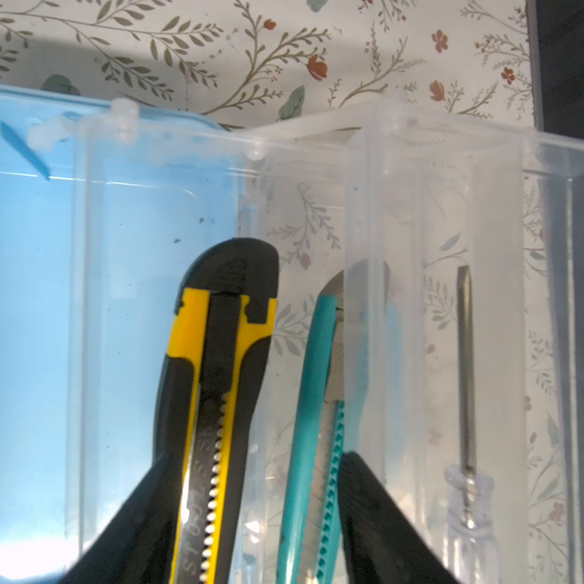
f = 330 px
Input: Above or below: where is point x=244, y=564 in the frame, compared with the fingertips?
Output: below
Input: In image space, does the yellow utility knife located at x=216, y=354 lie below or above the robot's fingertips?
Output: above
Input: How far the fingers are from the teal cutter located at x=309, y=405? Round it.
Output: 0.04 m
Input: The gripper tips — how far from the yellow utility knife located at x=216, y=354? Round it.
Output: 0.04 m
